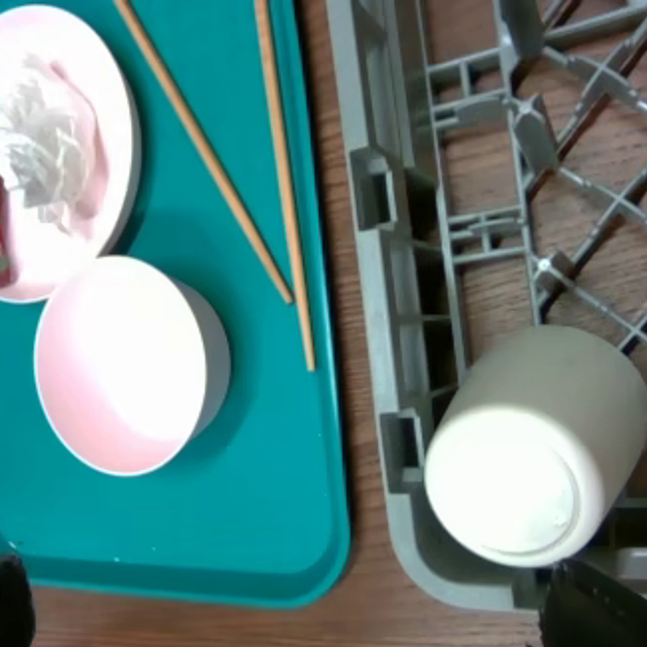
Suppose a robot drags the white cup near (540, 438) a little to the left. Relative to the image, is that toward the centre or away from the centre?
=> toward the centre
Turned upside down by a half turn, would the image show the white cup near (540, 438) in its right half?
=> no
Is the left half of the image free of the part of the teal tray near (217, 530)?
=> no
